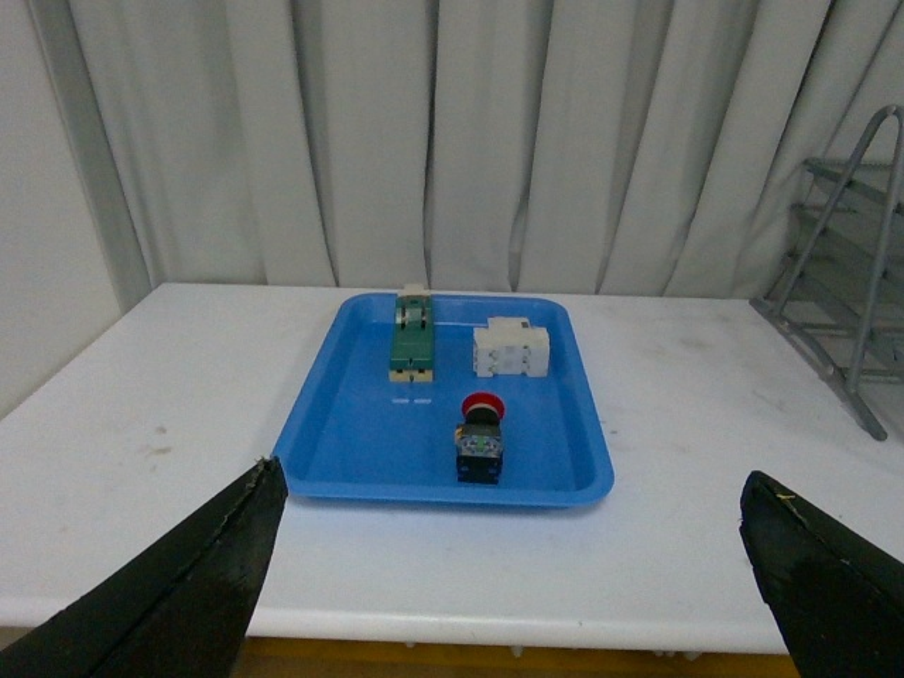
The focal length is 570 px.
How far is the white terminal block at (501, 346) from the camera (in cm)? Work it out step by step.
Real size ~ 7.6 cm
Edge pixels: (473, 346), (548, 346)
Size in pixels = 548 - 473 = 75 px
Depth = focal length * real size / size in pixels = 570 * 7.6 / 75 = 57.8 cm
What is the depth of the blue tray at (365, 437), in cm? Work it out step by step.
Real size ~ 25.9 cm
Edge pixels: (299, 393), (593, 405)
Size in pixels = sqrt((593 - 299)**2 + (405 - 393)**2) = 294 px
Depth = focal length * real size / size in pixels = 570 * 25.9 / 294 = 50.2 cm
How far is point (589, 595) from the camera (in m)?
0.371
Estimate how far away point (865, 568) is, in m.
0.074
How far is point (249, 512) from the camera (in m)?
0.085
